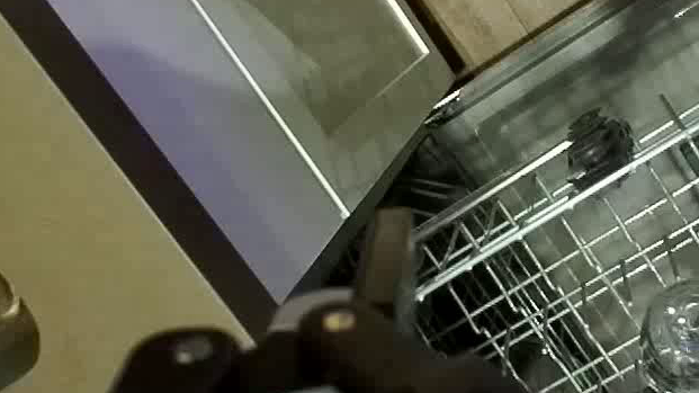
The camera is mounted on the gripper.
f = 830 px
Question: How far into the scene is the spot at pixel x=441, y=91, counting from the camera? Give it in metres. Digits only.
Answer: 1.113

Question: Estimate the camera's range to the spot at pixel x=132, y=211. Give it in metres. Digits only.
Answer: 0.445

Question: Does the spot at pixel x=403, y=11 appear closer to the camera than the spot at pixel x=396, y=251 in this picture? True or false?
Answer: false

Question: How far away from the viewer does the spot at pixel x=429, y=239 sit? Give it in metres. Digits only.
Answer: 0.770

